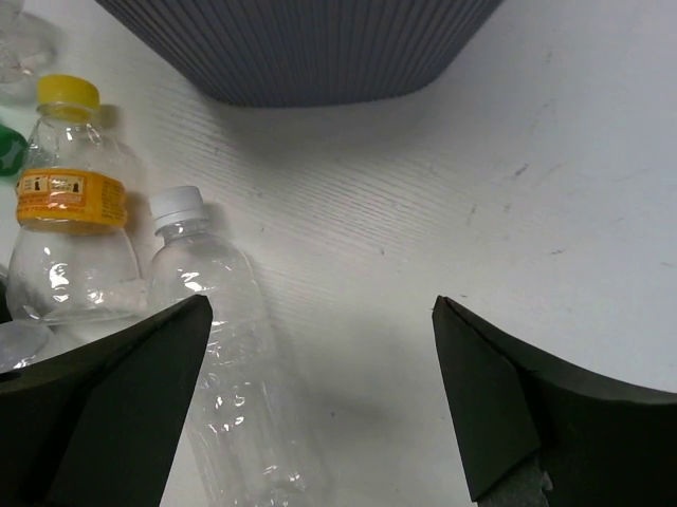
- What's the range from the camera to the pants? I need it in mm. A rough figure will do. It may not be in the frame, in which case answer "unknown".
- unknown
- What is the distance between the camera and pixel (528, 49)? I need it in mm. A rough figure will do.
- approximately 277 mm
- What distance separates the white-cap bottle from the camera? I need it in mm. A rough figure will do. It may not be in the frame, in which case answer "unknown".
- approximately 280 mm
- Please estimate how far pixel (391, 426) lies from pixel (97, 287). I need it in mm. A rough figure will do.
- approximately 217 mm
